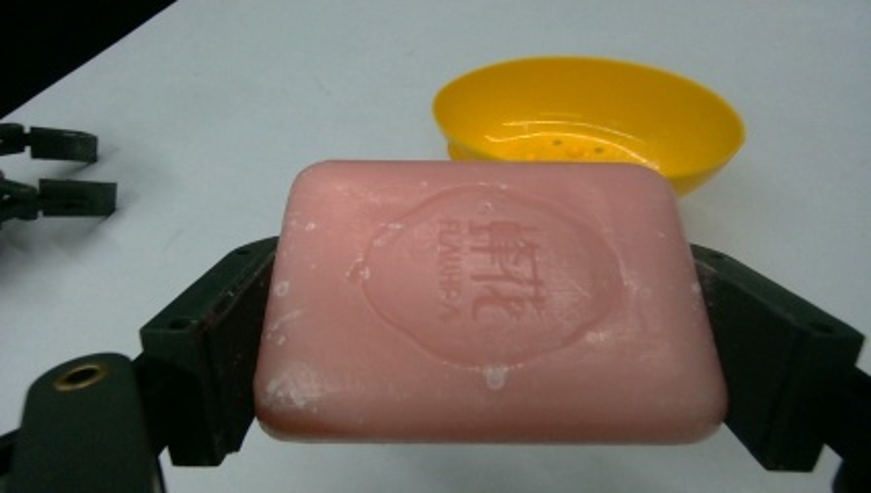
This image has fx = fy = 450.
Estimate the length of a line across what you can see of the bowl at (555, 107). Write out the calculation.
True size: about 12.8 cm
Edges: (439, 94), (741, 141)
Size in pixels = sqrt((741 - 439)^2 + (141 - 94)^2) = 306 px
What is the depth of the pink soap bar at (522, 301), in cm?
7.4
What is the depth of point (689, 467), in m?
0.152
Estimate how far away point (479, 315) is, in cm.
7.0
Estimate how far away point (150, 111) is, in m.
0.383
